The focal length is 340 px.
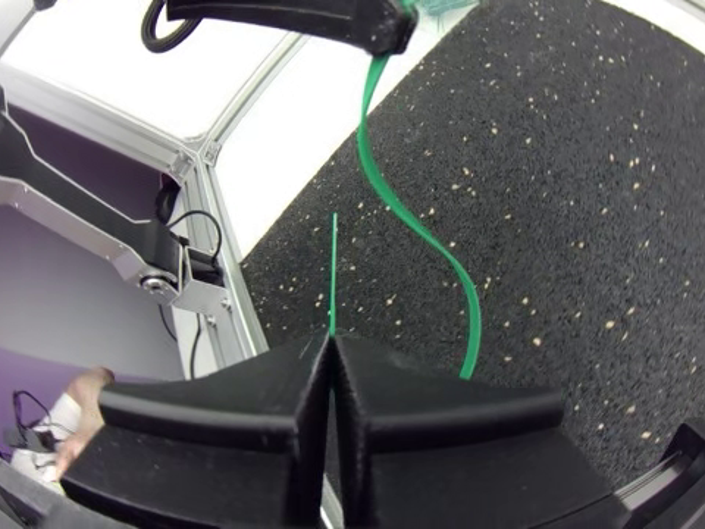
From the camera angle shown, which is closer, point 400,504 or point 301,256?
point 400,504

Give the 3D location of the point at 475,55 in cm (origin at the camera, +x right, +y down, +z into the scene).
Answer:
(14.3, -23.5, 30.7)

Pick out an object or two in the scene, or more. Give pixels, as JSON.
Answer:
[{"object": "strap", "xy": [387, 197]}]

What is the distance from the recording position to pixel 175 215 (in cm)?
70.5

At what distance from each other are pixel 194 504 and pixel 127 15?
0.73m

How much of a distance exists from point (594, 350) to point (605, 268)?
6.1cm

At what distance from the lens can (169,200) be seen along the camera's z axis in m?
0.73

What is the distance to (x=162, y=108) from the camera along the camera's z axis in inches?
22.43

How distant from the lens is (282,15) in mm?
61

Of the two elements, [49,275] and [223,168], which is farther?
[49,275]

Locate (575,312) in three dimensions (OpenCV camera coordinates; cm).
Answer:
(16.4, 3.7, 20.4)

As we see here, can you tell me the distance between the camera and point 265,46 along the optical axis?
583 millimetres

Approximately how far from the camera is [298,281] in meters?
0.39

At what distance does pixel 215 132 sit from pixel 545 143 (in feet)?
2.13

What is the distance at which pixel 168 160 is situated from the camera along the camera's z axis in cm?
62.3

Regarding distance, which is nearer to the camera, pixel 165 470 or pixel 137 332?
pixel 165 470

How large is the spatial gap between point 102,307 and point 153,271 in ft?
3.98

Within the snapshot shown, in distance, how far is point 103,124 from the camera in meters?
0.48
